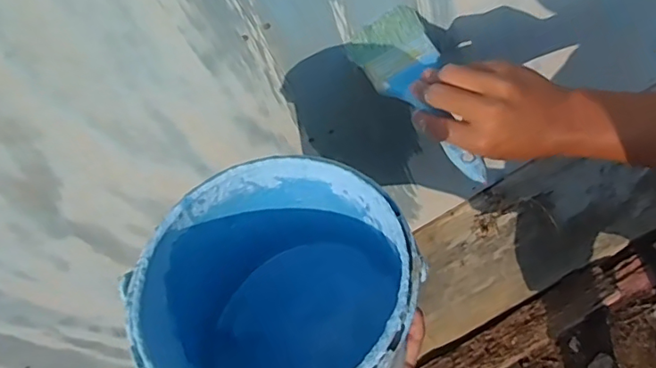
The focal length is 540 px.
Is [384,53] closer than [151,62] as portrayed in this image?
No

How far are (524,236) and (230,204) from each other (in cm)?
78.5

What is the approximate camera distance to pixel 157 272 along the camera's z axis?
0.340 m

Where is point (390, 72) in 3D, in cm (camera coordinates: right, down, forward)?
(6.1, -10.6, 49.9)

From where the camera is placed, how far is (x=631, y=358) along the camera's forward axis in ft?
4.254

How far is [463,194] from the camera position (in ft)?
2.748

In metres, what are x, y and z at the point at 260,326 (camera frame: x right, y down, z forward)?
(-0.048, 0.110, 0.447)

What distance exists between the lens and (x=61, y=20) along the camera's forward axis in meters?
0.404

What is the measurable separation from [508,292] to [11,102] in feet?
3.560

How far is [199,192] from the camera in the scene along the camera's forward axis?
344 millimetres

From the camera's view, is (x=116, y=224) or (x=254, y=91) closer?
(x=254, y=91)

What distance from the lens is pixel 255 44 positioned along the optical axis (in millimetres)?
478

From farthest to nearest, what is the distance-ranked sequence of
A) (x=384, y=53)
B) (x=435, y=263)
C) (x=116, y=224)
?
(x=435, y=263) → (x=116, y=224) → (x=384, y=53)

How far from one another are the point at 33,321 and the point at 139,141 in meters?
0.265

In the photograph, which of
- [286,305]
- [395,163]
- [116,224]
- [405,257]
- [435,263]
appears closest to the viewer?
[405,257]

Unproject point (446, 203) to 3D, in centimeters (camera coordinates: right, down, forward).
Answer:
(19.3, 3.1, 84.0)

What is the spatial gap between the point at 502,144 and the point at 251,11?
235mm

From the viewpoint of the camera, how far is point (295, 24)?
472mm

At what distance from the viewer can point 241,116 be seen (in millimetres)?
536

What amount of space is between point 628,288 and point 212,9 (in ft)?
4.396

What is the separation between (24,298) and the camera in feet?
2.016

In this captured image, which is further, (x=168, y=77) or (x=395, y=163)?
(x=395, y=163)

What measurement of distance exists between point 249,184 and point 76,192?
236mm
